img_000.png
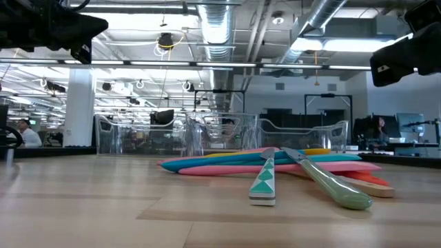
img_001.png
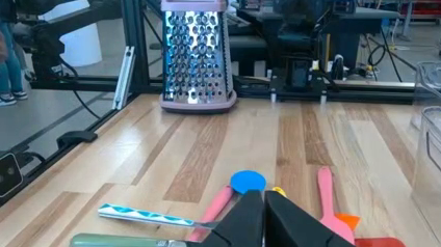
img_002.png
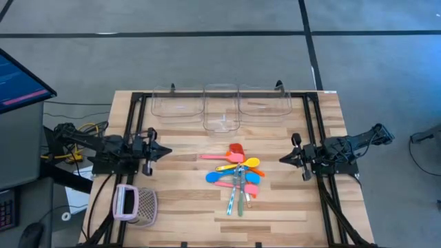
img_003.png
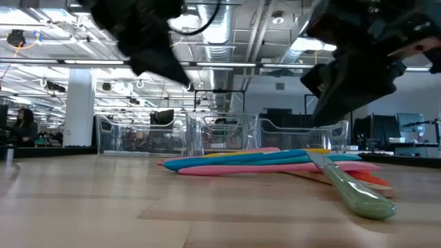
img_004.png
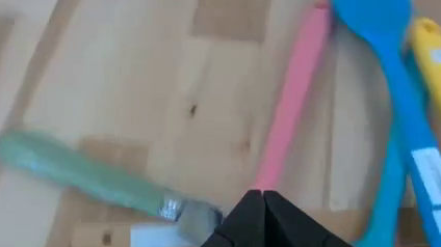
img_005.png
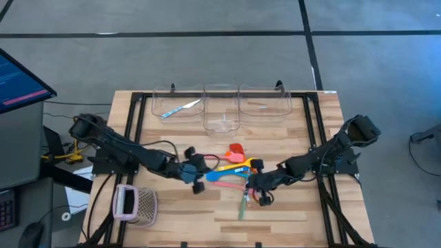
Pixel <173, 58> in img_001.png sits 68.3 centimeters from the camera.
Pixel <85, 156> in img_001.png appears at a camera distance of 51.9 centimeters.
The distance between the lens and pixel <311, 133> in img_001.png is 58.4 centimeters.
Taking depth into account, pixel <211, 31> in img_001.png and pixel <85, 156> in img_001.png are 33.0 centimeters apart.
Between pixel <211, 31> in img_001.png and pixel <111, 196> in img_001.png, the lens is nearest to pixel <111, 196> in img_001.png.
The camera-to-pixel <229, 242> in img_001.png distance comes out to 6.7 centimeters.
